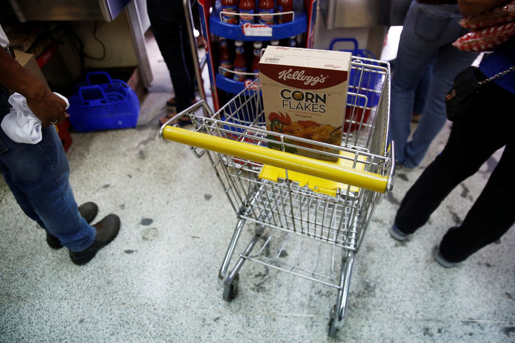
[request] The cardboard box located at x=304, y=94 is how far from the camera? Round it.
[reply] Approximately 95 centimetres.
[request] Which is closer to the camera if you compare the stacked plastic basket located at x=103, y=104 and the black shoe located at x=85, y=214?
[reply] The black shoe sits closer.
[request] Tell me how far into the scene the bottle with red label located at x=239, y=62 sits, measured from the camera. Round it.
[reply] I'd say 160 centimetres.
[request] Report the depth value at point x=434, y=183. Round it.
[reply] It's 125 centimetres away.
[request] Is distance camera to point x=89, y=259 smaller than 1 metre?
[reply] No
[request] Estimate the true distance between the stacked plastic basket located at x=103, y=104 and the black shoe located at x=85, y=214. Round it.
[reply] I get 67 centimetres.
